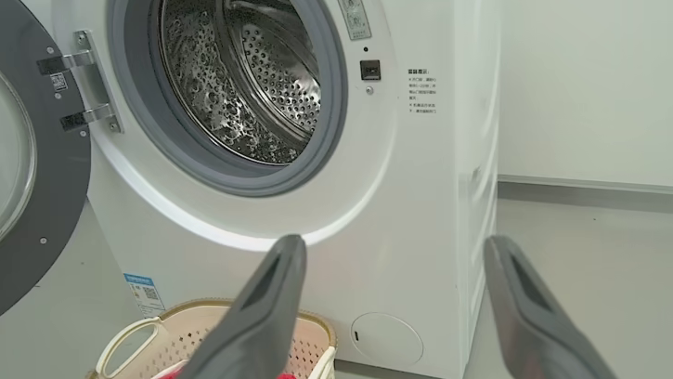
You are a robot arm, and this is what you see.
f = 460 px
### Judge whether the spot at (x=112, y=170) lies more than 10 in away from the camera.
Yes.

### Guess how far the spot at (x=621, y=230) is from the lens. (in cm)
94.0 cm, roughly.

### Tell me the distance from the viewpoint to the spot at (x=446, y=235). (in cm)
I'd say 51.4 cm.

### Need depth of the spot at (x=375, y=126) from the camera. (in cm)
About 50.6 cm from the camera.

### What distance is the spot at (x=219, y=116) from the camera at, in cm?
I'd say 67.6 cm.

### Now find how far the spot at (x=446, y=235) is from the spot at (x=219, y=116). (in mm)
My estimate is 366 mm.

